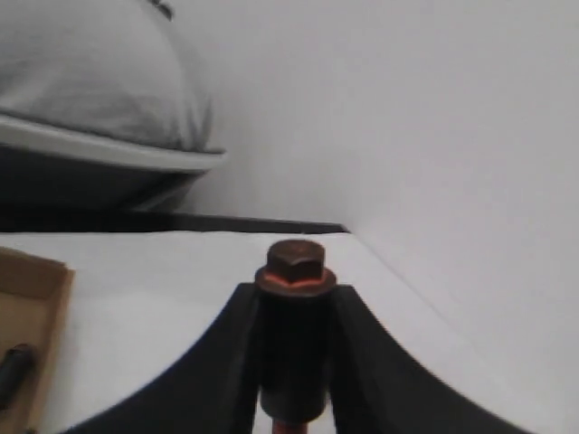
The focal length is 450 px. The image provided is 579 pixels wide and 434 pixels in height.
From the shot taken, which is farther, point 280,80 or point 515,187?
point 280,80

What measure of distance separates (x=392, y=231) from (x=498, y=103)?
213mm

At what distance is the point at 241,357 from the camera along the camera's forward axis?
0.269 feet

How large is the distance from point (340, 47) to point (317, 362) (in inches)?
24.98

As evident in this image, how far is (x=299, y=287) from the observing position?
0.350 feet

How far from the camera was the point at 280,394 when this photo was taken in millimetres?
111

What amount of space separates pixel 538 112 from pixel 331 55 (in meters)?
0.31

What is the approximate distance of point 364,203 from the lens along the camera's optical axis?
0.66m

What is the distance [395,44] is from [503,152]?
210mm

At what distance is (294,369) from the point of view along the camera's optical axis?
109mm

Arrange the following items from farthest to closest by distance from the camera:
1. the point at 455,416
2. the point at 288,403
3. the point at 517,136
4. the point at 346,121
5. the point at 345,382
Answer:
the point at 346,121 → the point at 517,136 → the point at 288,403 → the point at 345,382 → the point at 455,416

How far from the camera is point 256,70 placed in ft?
2.58

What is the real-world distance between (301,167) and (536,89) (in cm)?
34.3

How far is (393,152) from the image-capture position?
2.060ft

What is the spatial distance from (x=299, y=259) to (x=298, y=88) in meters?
0.65

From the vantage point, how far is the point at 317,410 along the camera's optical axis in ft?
0.37

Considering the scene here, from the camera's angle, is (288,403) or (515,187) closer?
(288,403)

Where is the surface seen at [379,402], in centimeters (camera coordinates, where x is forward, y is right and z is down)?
(6.7, 1.3, 3.1)

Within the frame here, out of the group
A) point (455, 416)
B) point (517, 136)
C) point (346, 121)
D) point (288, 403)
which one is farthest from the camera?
point (346, 121)

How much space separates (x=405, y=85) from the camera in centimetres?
61.6

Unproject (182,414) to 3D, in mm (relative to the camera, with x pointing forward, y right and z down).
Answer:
(62, -15, 30)

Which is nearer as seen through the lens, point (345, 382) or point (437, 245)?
point (345, 382)

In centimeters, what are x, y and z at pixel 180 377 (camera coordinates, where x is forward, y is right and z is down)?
(7.3, -1.8, 2.9)
